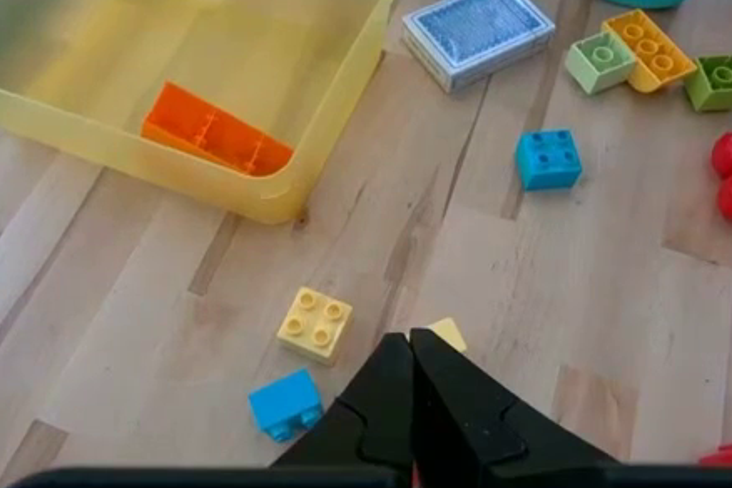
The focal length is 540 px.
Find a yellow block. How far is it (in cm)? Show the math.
Pixel: (318, 320)
Opposite edges: (301, 353), (327, 297)
Apparent size = sqrt((327 - 301)**2 + (353 - 297)**2) = 62 px
True size ~ 3.4 cm
Depth = focal length * true size / apparent size = 540 * 3.4 / 62 = 29.6 cm
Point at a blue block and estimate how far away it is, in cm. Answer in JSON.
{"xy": [284, 403], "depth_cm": 26.4}
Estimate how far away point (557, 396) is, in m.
0.29
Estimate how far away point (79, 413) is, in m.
0.30
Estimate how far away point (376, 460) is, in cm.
5.9
